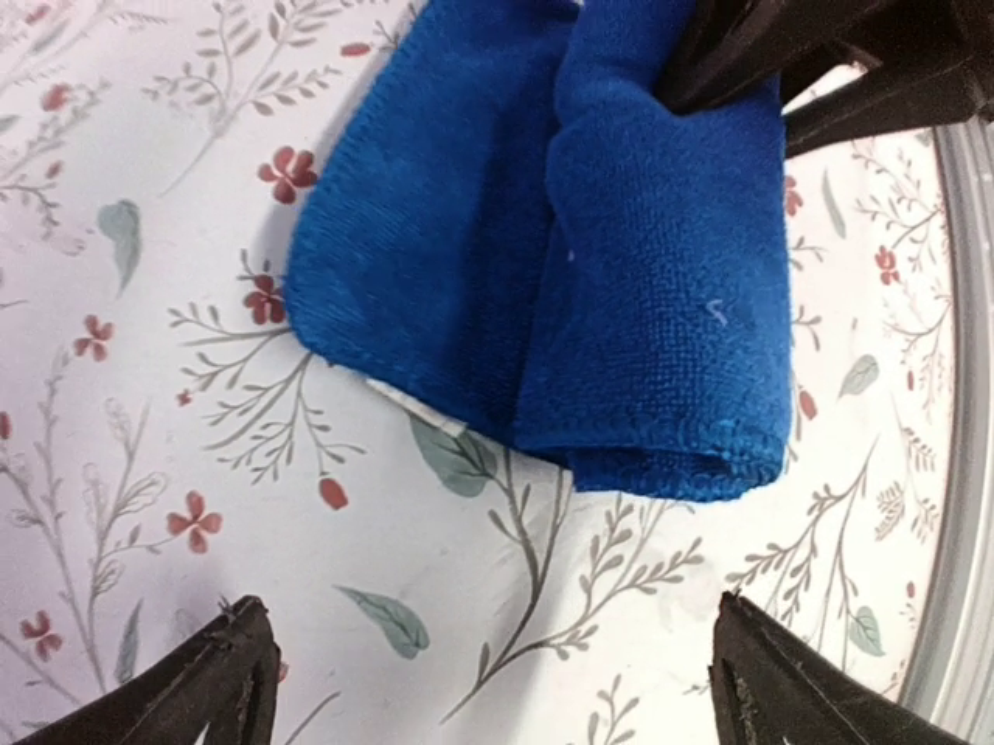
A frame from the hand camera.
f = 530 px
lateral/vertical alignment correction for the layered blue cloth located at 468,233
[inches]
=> Left 0.3 inches and up 2.4 inches.
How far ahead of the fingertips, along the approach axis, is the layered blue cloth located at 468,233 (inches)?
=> 2.9 inches.
